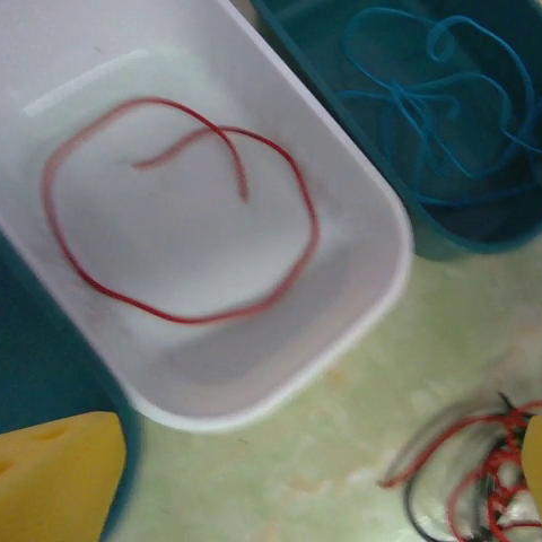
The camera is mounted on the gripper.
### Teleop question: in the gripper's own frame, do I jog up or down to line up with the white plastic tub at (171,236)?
For pointing at the white plastic tub at (171,236), the required vertical shift in the end effector's frame is down.

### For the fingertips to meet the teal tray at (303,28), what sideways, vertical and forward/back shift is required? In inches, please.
It's 0.7 inches to the left, 2.7 inches up and 11.7 inches forward.

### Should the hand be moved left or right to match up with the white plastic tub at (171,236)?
Left, no doubt.

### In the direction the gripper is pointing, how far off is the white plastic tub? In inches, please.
Roughly 6.9 inches.

